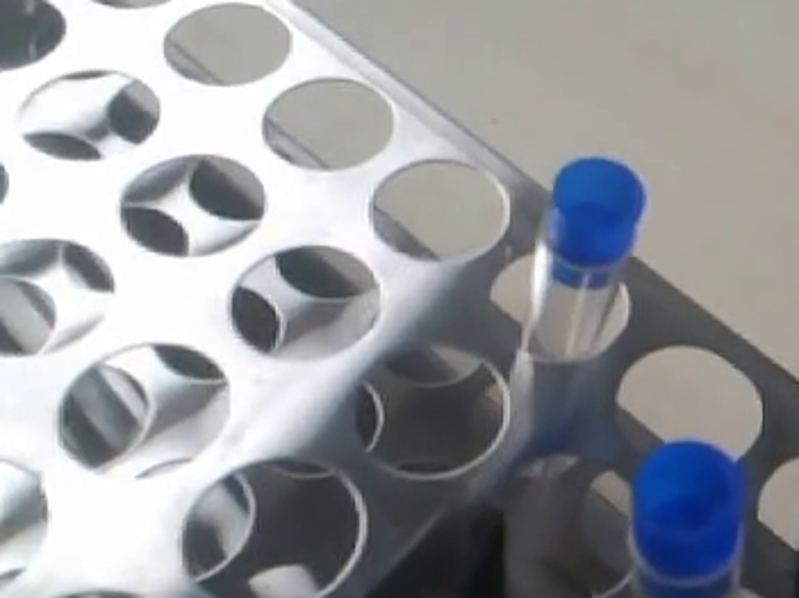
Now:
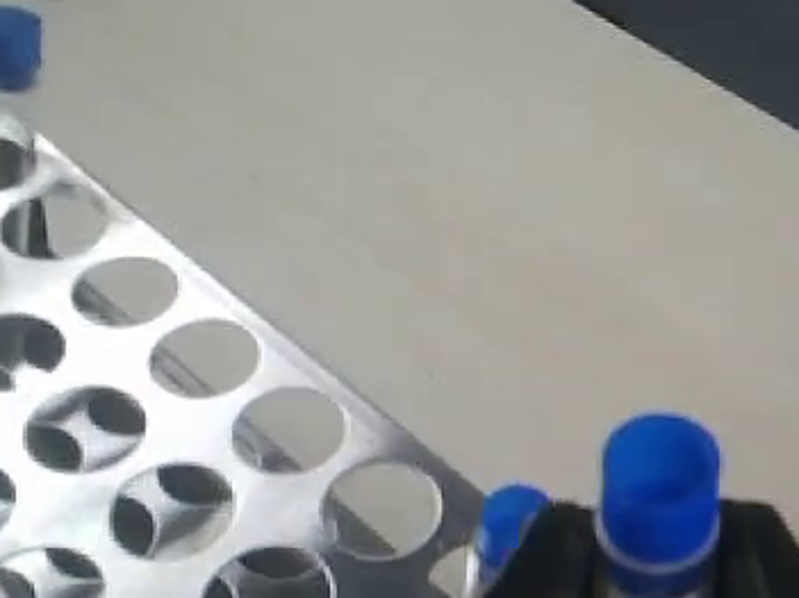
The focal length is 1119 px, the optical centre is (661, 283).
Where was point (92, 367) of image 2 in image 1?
[96, 49]
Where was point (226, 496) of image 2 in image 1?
[254, 191]
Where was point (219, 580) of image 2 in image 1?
[249, 280]
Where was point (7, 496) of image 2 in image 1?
[2, 184]
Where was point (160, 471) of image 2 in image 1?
[175, 161]
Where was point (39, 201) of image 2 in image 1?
out of view
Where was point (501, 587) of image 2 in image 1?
on the gripper
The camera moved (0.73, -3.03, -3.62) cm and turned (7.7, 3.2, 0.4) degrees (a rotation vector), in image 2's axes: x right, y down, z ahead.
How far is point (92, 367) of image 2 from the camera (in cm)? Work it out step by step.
In image 1: (96, 49)
Lens distortion: small
Without the rotation = (96, 49) rotated by (-7.7, -3.2, -0.4) degrees = (26, 202)
Shift in y = 202 − 367 = -165 px
Pixels from centre = 202 − 283 = -81 px
Depth = (focal length × move down − pixels from centre × move ahead) ÷ shift = (1119 × (-3.03) − (-81) × (-3.62)) ÷ (-165) = (-3390.57 − 293.22) ÷ (-165) = -3683.79 ÷ (-165) = 22.3 cm
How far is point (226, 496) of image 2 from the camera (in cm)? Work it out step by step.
In image 1: (254, 191)
Lens distortion: small
Without the rotation = (254, 191) rotated by (-7.7, -3.2, -0.4) degrees = (182, 344)
Shift in y = 344 − 496 = -152 px
Pixels from centre = 344 − 283 = 61 px
Depth = (focal length × move down − pixels from centre × move ahead) ÷ shift = (1119 × (-3.03) − 61 × (-3.62)) ÷ (-152) = (-3390.57 − (-220.82)) ÷ (-152) = -3169.75 ÷ (-152) = 20.9 cm
